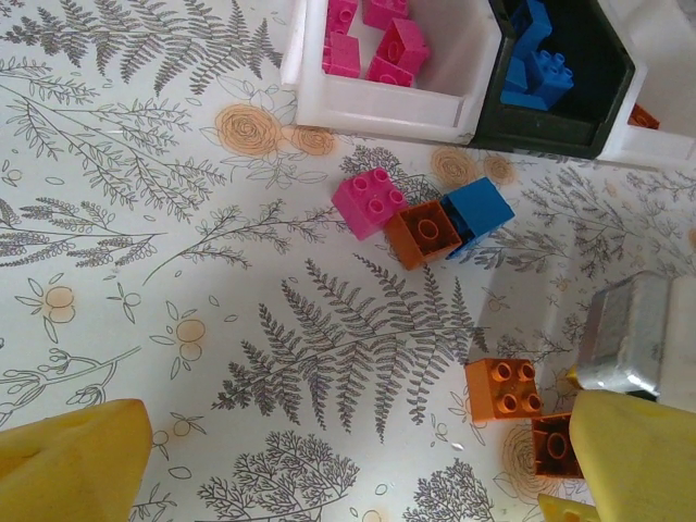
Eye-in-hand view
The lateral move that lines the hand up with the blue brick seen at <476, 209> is 7 centimetres to the right.
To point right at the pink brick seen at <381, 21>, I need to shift 2 centimetres to the right and 10 centimetres up.
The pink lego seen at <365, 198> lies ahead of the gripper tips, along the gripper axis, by 17 centimetres.
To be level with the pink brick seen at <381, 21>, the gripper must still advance 32 centimetres.
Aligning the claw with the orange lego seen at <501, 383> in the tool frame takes 8 centimetres to the right and 8 centimetres down.
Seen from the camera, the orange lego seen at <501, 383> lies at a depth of 22 centimetres.
